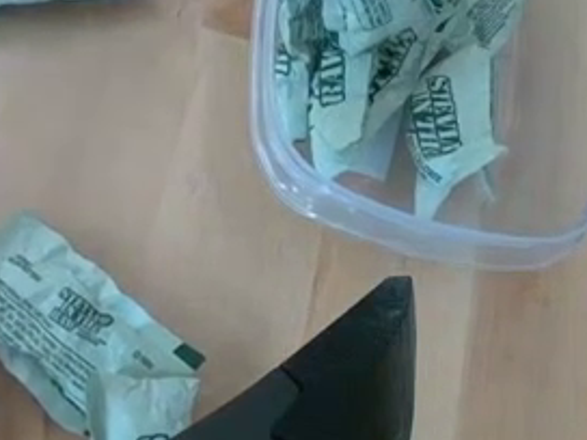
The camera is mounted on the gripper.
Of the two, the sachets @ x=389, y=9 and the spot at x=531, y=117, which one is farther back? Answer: The spot at x=531, y=117
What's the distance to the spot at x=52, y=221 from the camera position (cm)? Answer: Roughly 18.0 cm
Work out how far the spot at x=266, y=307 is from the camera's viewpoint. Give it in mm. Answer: Roughly 185 mm
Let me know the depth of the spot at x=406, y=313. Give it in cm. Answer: Roughly 9.3 cm
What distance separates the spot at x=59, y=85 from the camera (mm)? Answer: Roughly 186 mm
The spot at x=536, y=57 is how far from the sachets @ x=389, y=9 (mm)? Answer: Roughly 81 mm
